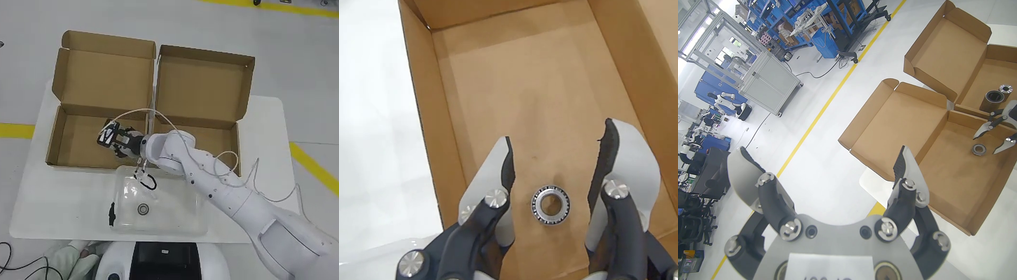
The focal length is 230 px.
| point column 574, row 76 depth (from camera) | 25.3cm |
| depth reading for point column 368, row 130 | 27.3cm |
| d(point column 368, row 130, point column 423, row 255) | 23.6cm |
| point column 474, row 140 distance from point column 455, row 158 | 2.7cm |
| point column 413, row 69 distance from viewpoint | 20.9cm |
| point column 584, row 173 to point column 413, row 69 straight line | 18.5cm |
